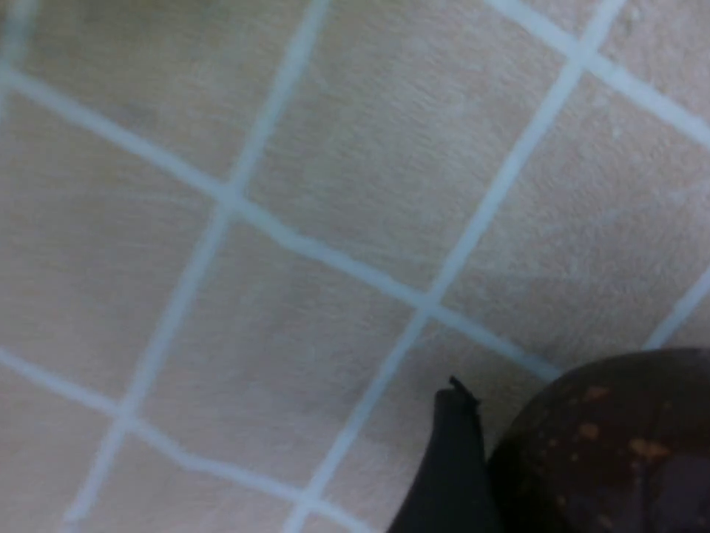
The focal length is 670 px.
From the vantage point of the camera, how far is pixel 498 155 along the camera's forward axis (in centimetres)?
11.2

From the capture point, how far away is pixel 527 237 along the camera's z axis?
117 millimetres

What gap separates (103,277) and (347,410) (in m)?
0.05

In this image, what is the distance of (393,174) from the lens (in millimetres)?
115

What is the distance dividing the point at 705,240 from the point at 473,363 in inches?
1.82

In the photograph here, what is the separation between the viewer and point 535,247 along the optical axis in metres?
0.12

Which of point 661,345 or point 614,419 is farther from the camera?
point 661,345

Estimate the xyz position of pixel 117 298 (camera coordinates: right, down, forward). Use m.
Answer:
(-0.044, 0.006, 0.126)

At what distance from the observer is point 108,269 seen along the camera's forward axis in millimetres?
124

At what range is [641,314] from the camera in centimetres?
11.9

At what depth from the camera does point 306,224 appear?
0.390ft

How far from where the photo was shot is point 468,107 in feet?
0.36

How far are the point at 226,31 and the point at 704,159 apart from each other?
8.2 centimetres

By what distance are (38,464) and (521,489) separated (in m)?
0.10

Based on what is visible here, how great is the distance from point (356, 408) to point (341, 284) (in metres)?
0.03

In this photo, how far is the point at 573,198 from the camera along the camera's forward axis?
11.4 cm

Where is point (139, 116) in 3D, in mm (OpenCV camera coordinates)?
(-36, -25, 115)

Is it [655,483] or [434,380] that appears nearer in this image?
[655,483]

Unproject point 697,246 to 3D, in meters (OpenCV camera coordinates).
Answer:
(0.060, -0.003, 0.115)

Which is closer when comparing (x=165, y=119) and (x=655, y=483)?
(x=655, y=483)

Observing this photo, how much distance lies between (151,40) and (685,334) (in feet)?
0.35
